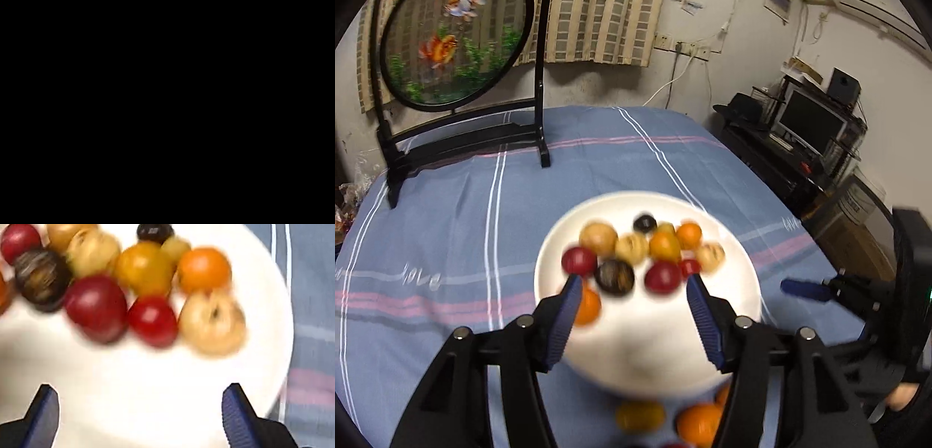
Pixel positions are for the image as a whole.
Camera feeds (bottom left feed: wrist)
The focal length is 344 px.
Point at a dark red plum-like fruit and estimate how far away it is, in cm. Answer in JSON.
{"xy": [19, 240], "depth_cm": 24.3}
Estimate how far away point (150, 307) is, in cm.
21.0
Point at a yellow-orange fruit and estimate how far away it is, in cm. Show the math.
Location: (145, 267)
Edge pixels: (114, 268), (174, 272)
Size in pixels = √((174 - 114)² + (272 - 268)²) = 60 px
Actual size ≈ 4.1 cm
Depth = focal length × actual size / size in pixels = 344 × 4.1 / 60 = 23.5 cm
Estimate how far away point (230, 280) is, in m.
0.230
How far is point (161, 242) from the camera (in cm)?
26.0
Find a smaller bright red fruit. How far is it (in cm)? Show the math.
Location: (154, 319)
Edge pixels: (153, 295), (153, 347)
Size in pixels = 347 - 295 = 52 px
Actual size ≈ 3.2 cm
Depth = focal length × actual size / size in pixels = 344 × 3.2 / 52 = 21.2 cm
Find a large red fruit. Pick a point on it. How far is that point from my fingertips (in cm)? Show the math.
Where the fingertips would meet: pixel (144, 398), depth ≈ 12.9 cm
Large red fruit: pixel (98, 306), depth ≈ 20.3 cm
Ahead = object depth - fingertip depth = 20.3 - 12.9 = 7.4 cm
Right of the fingertips ≈ -2.7 cm
Down from the fingertips ≈ -3.5 cm
Total distance = √(ahead² + right² + down²) = √(7.4² + (-2.7)² + (-3.5)²) = 8.6 cm
